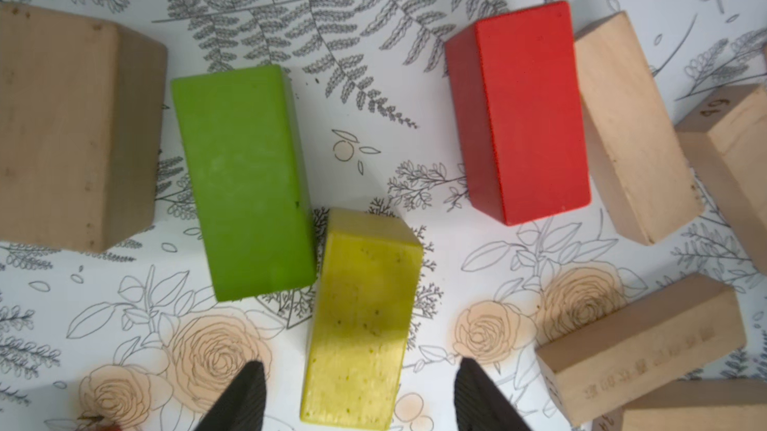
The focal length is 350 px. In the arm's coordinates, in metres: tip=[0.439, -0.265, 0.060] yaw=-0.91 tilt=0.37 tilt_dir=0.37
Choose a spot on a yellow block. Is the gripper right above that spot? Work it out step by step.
Yellow block: at (362, 322)
Spot straight below the gripper: (350, 347)
Gap right in the picture ≈ 0.003 m
Gap up in the picture ≈ 0.008 m
Picture right, in the arm's axes = (cos(yaw), sin(yaw)) = (cos(-0.91), sin(-0.91)) = (0.614, -0.790)
Picture up, in the arm's axes = (-sin(yaw), cos(yaw)) = (0.790, 0.614)
Move = gap right × picture right + gap up × picture up = 0.003 × (0.614, -0.790) + 0.008 × (0.790, 0.614) = (0.008, 0.003) m
New position = tip + move = (0.439, -0.265) + (0.008, 0.003) = (0.447, -0.262) m
Length of the move = √(0.008² + 0.003²) = 0.009 m
Lined up (within 0.02 m)? 0.009 < 0.02, so yes
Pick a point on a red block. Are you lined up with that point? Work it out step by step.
Red block: at (525, 111)
Spot straight below the gripper: (350, 347)
Gap right in the picture ≈ 0.051 m
Gap up in the picture ≈ 0.068 m
Picture right, in the arm's axes = (cos(yaw), sin(yaw)) = (cos(-0.91), sin(-0.91)) = (0.614, -0.790)
Picture up, in the arm's axes = (-sin(yaw), cos(yaw)) = (0.790, 0.614)
Move = gap right × picture right + gap up × picture up = 0.051 × (0.614, -0.790) + 0.068 × (0.790, 0.614) = (0.085, 0.001) m
New position = tip + move = (0.439, -0.265) + (0.085, 0.001) = (0.524, -0.264) m
Length of the move = √(0.085² + 0.001²) = 0.085 m
Lined up (within 0.02 m)? 0.085 ≥ 0.02, so no
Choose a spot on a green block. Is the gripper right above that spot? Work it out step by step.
Green block: at (244, 182)
Spot straight below the gripper: (350, 347)
Gap right in the picture ≈ -0.030 m
Gap up in the picture ≈ 0.049 m
Picture right, in the arm's axes = (cos(yaw), sin(yaw)) = (cos(-0.91), sin(-0.91)) = (0.614, -0.790)
Picture up, in the arm's axes = (-sin(yaw), cos(yaw)) = (0.790, 0.614)
Move = gap right × picture right + gap up × picture up = -0.030 × (0.614, -0.790) + 0.049 × (0.790, 0.614) = (0.020, 0.054) m
New position = tip + move = (0.439, -0.265) + (0.020, 0.054) = (0.459, -0.211) m
Length of the move = √(0.020² + 0.054²) = 0.058 m
Lined up (within 0.02 m)? 0.058 ≥ 0.02, so no
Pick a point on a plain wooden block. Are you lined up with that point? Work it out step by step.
Plain wooden block: at (632, 128)
Spot straight below the gripper: (350, 347)
Gap right in the picture ≈ 0.098 m
Gap up in the picture ≈ 0.063 m
Picture right, in the arm's axes = (cos(yaw), sin(yaw)) = (cos(-0.91), sin(-0.91)) = (0.614, -0.790)
Picture up, in the arm's axes = (-sin(yaw), cos(yaw)) = (0.790, 0.614)
Move = gap right × picture right + gap up × picture up = 0.098 × (0.614, -0.790) + 0.063 × (0.790, 0.614) = (0.110, -0.039) m
New position = tip + move = (0.439, -0.265) + (0.110, -0.039) = (0.549, -0.304) m
Length of the move = √(0.110² + (-0.039)²) = 0.117 m
Lined up (within 0.02 m)? 0.117 ≥ 0.02, so no
